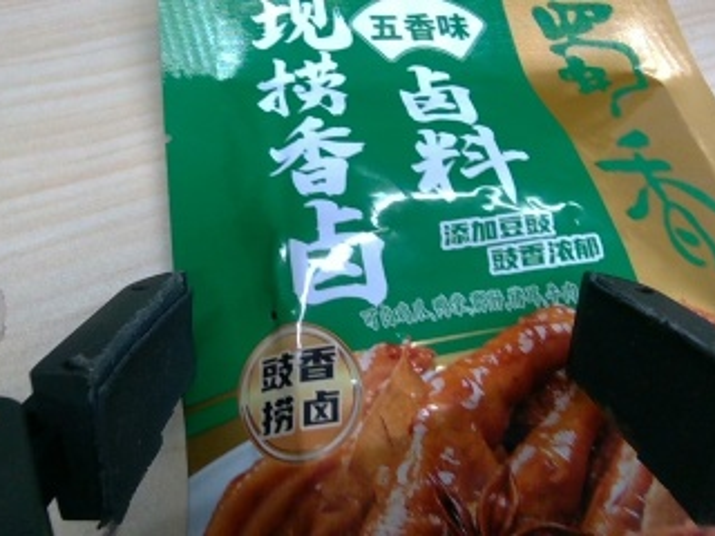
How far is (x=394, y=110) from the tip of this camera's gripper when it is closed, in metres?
0.051

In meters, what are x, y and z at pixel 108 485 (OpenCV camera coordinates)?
(-0.034, 0.029, 0.063)

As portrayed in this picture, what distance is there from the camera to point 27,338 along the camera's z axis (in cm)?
10.9

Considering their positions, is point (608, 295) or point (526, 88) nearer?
point (608, 295)

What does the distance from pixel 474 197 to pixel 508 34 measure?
66 mm

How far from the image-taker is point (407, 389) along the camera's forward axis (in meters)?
0.096

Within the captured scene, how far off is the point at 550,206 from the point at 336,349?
6.1 cm

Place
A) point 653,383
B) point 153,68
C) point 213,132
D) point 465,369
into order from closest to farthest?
point 653,383, point 465,369, point 213,132, point 153,68

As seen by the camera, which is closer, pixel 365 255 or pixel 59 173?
pixel 365 255

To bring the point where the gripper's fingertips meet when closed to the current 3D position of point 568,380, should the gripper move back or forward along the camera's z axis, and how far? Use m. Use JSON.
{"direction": "back", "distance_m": 0.021}

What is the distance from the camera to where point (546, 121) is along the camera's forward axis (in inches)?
5.19

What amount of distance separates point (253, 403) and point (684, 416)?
0.072 metres

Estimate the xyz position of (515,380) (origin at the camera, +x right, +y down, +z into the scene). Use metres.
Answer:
(0.032, 0.023, 0.100)

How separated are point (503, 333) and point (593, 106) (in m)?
0.079

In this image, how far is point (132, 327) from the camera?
71mm

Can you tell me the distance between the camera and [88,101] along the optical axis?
0.140m

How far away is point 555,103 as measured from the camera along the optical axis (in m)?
0.137

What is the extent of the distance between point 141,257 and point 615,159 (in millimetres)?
125

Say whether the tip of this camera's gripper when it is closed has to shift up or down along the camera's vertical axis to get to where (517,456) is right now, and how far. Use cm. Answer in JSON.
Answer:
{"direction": "down", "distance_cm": 2.9}

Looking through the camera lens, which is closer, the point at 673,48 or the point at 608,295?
the point at 608,295

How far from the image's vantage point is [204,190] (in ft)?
0.387

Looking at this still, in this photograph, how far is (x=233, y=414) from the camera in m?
0.097

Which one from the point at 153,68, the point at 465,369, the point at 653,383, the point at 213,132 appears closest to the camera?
the point at 653,383

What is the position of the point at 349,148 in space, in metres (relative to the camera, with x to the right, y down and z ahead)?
(-0.002, -0.029, 0.119)

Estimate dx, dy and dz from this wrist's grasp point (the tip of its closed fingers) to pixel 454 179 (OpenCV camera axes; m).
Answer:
(0.018, -0.029, 0.003)

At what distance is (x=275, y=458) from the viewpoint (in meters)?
0.091
